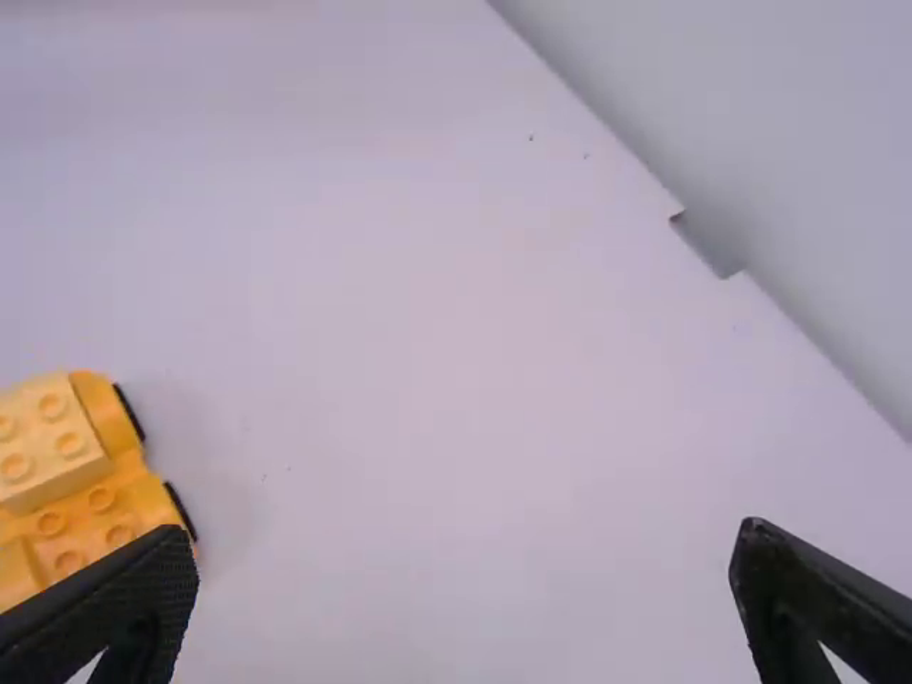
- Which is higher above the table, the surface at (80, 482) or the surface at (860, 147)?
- The surface at (860, 147).
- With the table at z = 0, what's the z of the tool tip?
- 0.157 m.
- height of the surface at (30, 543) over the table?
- 0.027 m.
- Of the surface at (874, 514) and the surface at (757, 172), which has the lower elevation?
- The surface at (874, 514).
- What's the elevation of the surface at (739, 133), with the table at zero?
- 0.060 m.
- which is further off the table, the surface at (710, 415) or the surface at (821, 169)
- The surface at (821, 169).
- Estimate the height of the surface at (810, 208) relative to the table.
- 0.057 m.
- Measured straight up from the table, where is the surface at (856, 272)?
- 0.048 m.
